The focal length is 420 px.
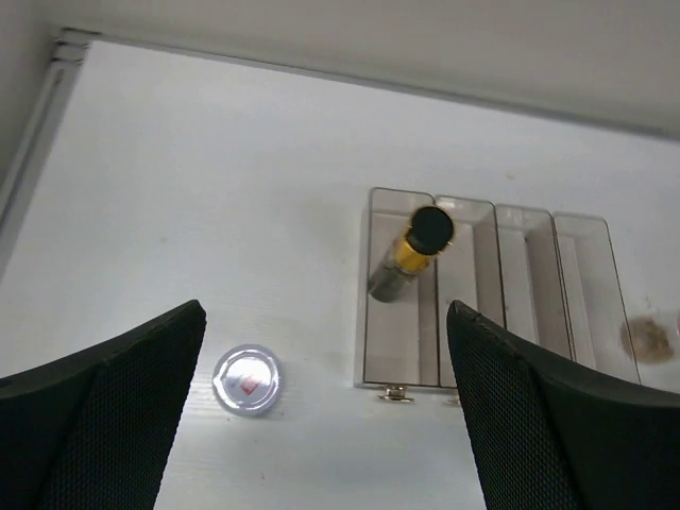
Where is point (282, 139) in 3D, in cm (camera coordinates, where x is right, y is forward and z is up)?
(-7.8, 56.1, 16.0)

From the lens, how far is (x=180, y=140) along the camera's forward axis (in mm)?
535

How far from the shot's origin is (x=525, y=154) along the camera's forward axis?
0.627 m

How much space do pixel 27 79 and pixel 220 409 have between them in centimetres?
50.2

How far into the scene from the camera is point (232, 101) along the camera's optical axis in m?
0.570

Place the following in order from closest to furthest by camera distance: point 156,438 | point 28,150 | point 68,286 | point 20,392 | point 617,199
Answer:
point 20,392
point 156,438
point 68,286
point 28,150
point 617,199

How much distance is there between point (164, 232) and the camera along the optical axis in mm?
489

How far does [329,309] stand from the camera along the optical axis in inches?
19.35

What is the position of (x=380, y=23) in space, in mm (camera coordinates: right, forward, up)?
(54, 548, 311)

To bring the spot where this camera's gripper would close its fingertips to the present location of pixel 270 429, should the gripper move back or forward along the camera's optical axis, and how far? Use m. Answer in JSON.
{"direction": "forward", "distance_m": 0.288}

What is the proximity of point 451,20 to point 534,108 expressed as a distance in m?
0.223

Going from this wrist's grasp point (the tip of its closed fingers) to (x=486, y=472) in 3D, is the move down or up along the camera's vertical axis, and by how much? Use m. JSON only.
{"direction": "down", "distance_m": 0.038}

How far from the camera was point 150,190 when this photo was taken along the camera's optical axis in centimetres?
50.4

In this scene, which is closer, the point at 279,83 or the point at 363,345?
the point at 363,345

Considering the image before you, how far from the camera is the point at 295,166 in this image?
1.806ft

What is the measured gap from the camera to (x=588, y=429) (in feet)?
0.203

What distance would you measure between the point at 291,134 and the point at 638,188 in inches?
21.23

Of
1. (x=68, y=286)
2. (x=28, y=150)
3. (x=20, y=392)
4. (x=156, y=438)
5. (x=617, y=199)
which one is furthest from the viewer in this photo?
(x=617, y=199)

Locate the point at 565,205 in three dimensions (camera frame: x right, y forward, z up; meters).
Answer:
(0.330, 0.606, 0.078)

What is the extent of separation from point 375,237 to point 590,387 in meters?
0.465

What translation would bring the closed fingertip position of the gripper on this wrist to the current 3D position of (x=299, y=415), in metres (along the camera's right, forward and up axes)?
(-0.038, 0.297, -0.151)

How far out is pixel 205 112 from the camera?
1.824ft

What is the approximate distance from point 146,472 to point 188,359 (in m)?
0.036

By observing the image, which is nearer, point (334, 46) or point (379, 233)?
point (379, 233)

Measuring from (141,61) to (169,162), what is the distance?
16.8 centimetres

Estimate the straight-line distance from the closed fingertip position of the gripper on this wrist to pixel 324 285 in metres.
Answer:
0.352

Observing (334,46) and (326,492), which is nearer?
(326,492)
